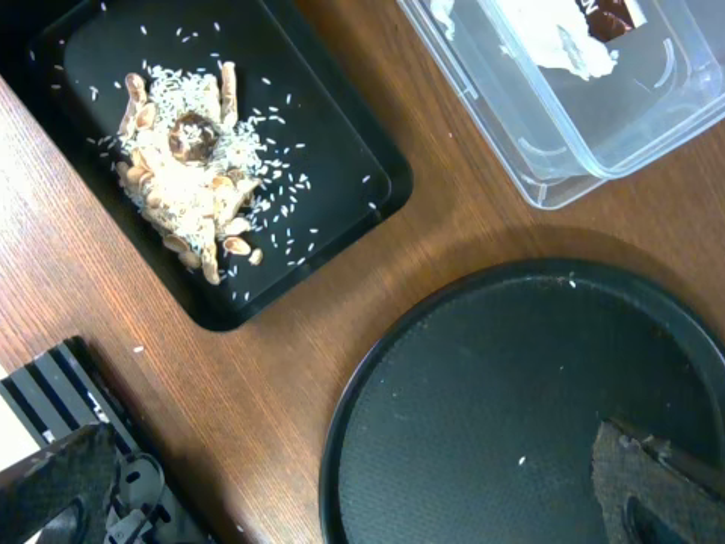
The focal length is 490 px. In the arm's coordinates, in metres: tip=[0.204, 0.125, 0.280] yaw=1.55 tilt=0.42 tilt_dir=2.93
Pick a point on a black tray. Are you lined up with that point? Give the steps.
Black tray: at (37, 35)
Going straight down, the gripper lands at: (327, 301)
Offset right in the image: about -0.214 m
Offset up in the image: about 0.196 m
Image right, in the arm's axes = (cos(yaw), sin(yaw)) = (cos(1.55), sin(1.55)) = (0.021, 1.000)
Image up, in the arm's axes = (-sin(yaw), cos(yaw)) = (-1.000, 0.021)
Move = offset right * image right + offset up * image up = -0.214 * (0.021, 1.000) + 0.196 * (-1.000, 0.021) = (-0.200, -0.210) m
Target = tip + move = (0.204, 0.125) + (-0.200, -0.210) = (0.004, -0.085) m
Length of the move = sqrt((-0.200)^2 + (-0.210)^2) = 0.290 m
Lined up (within 0.02 m)? 0.290 >= 0.02, so no
